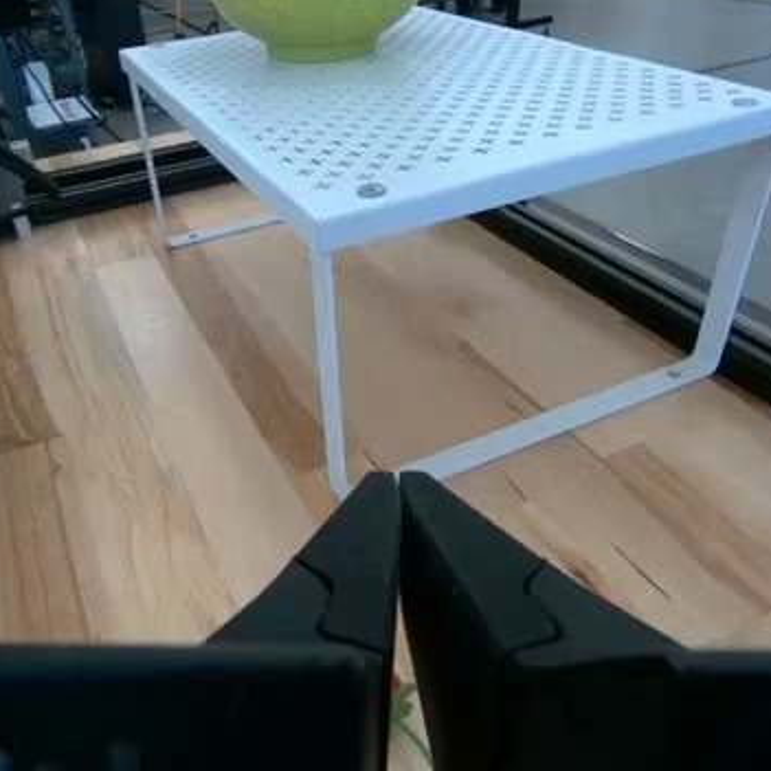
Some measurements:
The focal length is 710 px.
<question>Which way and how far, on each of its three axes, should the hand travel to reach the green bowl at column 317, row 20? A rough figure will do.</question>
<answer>Left by 20 millimeters, up by 100 millimeters, forward by 318 millimeters</answer>
